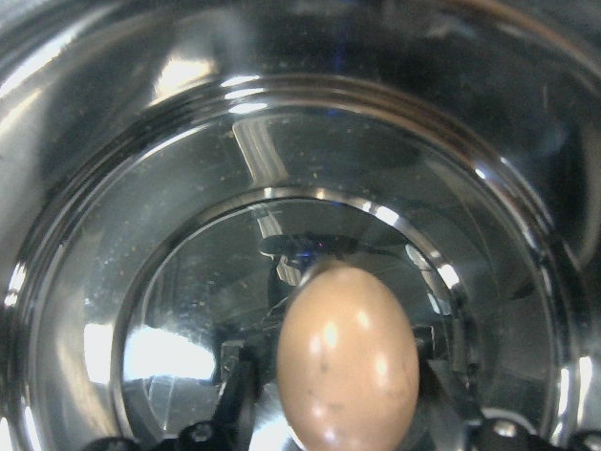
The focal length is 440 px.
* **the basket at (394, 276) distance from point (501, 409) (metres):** not in frame
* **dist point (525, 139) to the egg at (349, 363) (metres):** 0.099
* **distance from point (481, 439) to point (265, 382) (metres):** 0.084
